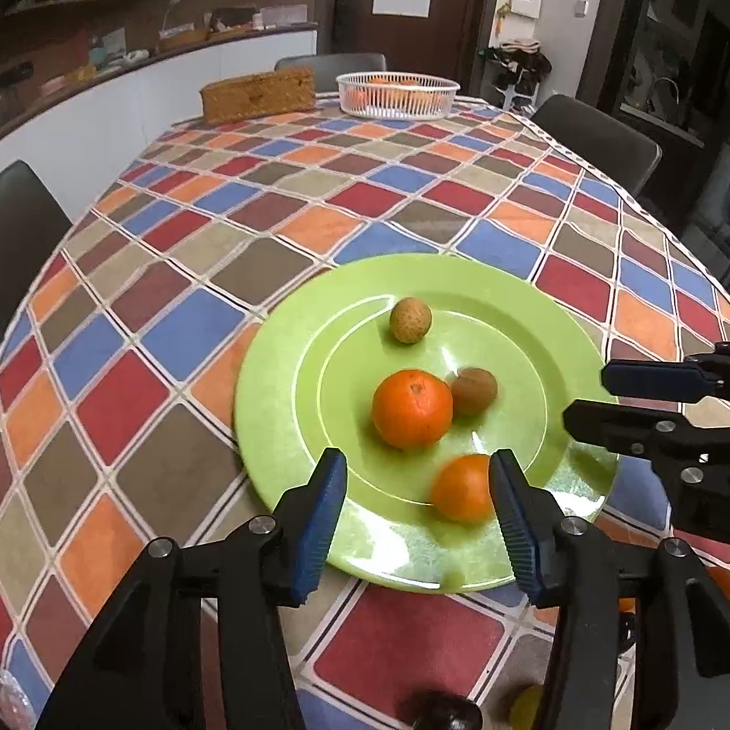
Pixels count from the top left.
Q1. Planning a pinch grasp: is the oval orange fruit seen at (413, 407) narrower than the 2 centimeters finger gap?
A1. no

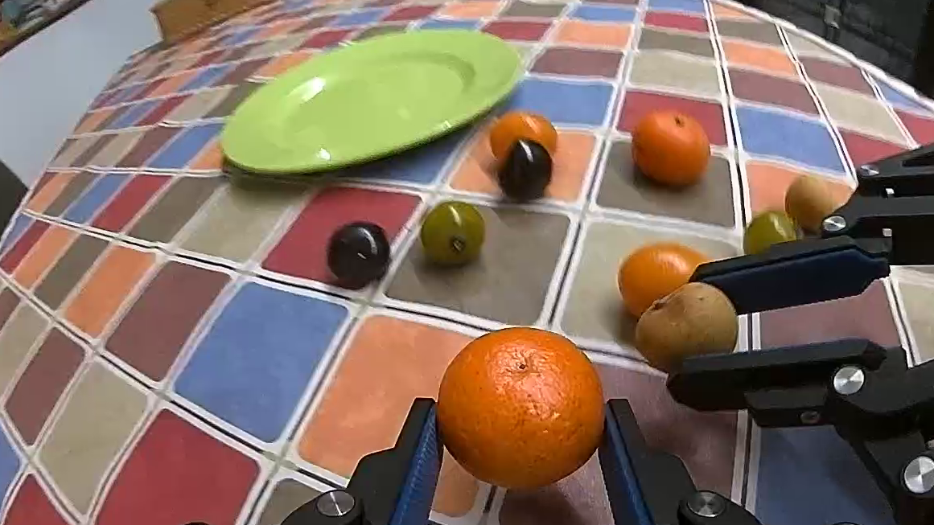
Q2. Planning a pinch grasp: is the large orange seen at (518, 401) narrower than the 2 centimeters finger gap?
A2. no

